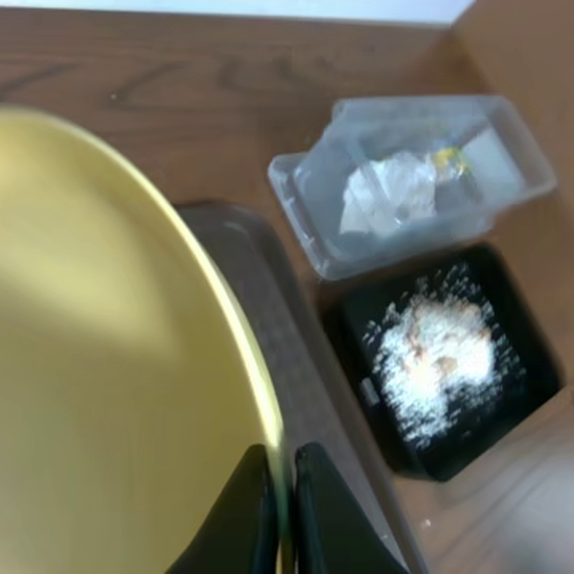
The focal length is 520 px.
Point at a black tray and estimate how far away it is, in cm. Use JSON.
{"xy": [501, 416], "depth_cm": 55.3}
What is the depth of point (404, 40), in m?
0.783
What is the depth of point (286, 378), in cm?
43.7
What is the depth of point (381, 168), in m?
0.568
